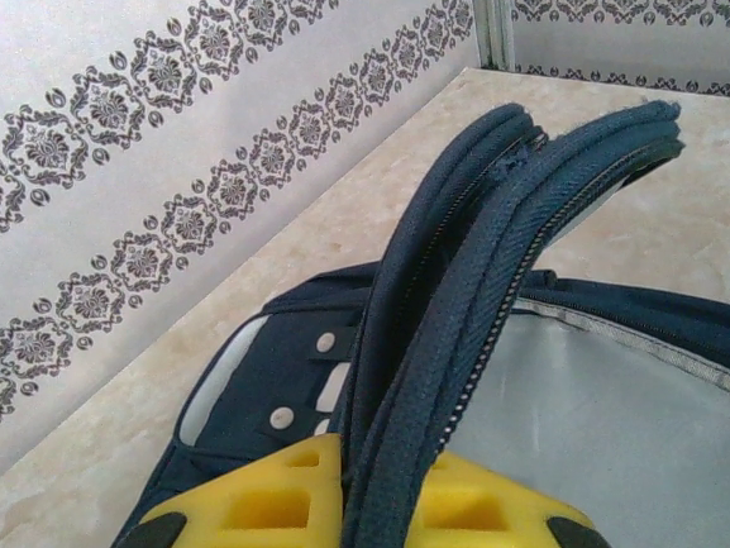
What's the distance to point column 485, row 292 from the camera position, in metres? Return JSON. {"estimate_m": 0.068}
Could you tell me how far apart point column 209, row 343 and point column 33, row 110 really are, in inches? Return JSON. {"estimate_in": 9.6}
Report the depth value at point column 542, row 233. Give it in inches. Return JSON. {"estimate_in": 2.9}
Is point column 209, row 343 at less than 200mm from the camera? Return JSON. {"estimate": false}
